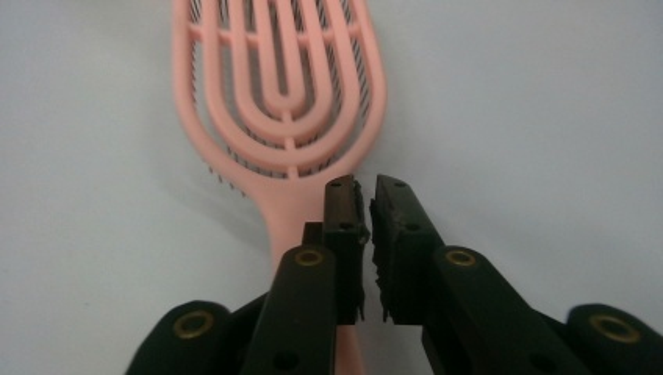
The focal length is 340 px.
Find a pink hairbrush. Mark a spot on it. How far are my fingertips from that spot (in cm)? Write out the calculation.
Where the fingertips would meet: pixel (357, 207), depth ~ 11.2 cm
Pink hairbrush: pixel (291, 77), depth ~ 12.1 cm
Forward = object depth - fingertip depth = 12.1 - 11.2 = 0.9 cm
Right of the fingertips ~ -2.3 cm
Down from the fingertips ~ -4.6 cm
Distance = sqrt(forward**2 + right**2 + down**2) = sqrt(0.9**2 + (-2.3)**2 + (-4.6)**2) = 5.2 cm
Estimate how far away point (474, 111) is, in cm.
15.9
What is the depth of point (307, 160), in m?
0.10
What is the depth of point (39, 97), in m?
0.14
